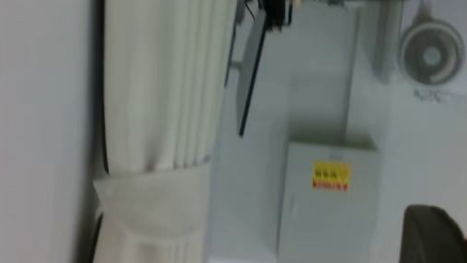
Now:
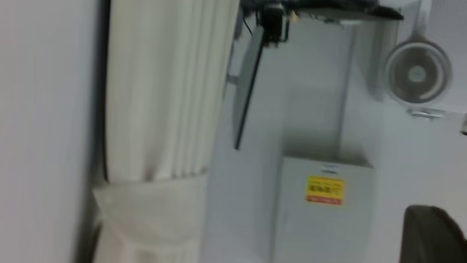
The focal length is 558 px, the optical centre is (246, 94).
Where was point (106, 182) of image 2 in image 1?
[106, 174]
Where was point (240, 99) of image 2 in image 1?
[243, 85]
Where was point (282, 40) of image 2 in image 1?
[286, 23]
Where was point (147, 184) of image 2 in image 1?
[148, 175]
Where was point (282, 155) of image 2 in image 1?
[288, 141]
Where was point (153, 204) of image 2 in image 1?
[154, 195]
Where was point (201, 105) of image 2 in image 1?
[202, 92]
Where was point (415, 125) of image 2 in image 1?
[421, 108]
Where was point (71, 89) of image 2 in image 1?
[65, 79]
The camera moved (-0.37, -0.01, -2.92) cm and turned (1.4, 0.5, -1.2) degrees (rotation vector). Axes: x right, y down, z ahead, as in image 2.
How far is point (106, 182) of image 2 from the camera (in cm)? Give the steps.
Match in image 1: (106, 174)
Lens distortion: small
Corrected for the turn = (106, 174) rotated by (-1.4, -0.5, 1.2) degrees = (98, 185)
Parallax in x = 98 - 106 = -8 px, too small to triangulate
Depth by eye ≈ 83.4 cm
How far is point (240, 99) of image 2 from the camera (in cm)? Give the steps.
Match in image 1: (243, 85)
Lens distortion: small
Corrected for the turn = (243, 85) rotated by (-1.4, -0.5, 1.2) degrees = (238, 99)
Parallax in x = 238 - 240 = -2 px, too small to triangulate
Depth by eye ≈ 177.5 cm
